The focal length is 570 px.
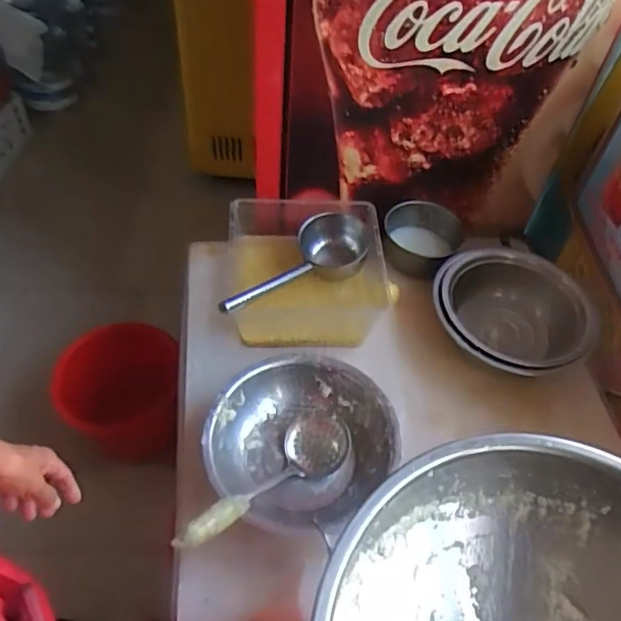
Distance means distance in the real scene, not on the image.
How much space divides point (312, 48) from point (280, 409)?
2.487 feet

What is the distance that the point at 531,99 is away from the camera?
1118 mm

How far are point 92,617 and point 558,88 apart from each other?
4.800 feet

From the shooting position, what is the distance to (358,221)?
1187 millimetres

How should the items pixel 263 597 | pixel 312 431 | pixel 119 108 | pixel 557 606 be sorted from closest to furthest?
pixel 557 606 → pixel 263 597 → pixel 312 431 → pixel 119 108

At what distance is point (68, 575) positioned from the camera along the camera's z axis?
135.6 centimetres

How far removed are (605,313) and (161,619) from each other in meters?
1.149

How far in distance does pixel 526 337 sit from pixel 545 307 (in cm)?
7.4

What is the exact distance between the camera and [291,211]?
3.916 feet

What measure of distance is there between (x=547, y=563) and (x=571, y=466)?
0.270 feet

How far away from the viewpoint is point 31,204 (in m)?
2.165

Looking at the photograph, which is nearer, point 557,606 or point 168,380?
point 557,606

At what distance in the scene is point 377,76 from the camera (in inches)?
42.05

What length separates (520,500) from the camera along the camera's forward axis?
0.389 m

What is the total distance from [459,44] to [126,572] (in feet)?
4.396

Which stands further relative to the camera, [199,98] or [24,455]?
[199,98]

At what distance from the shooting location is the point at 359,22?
1006 millimetres

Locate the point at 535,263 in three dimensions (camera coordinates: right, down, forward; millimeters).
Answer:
(469, -99, 1171)

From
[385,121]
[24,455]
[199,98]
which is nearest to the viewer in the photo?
[24,455]

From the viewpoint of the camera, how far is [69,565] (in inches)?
54.23

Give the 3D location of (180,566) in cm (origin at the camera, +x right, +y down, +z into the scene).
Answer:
(-19.0, 37.7, 84.9)

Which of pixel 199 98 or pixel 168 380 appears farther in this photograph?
pixel 199 98

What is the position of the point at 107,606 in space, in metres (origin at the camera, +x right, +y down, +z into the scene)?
(-0.445, 0.650, 1.271)
